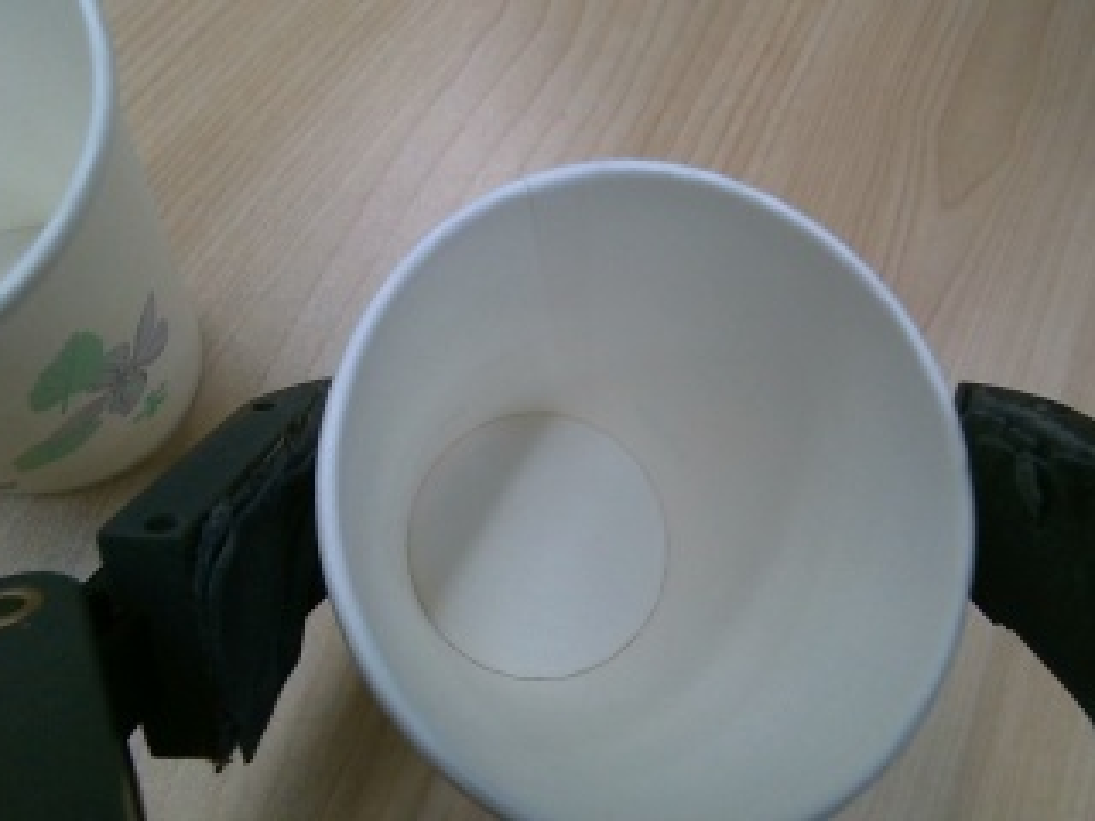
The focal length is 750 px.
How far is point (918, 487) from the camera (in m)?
0.087
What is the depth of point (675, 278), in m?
0.101
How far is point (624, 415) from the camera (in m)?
0.135
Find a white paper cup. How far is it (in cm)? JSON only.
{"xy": [645, 484], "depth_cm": 14.3}
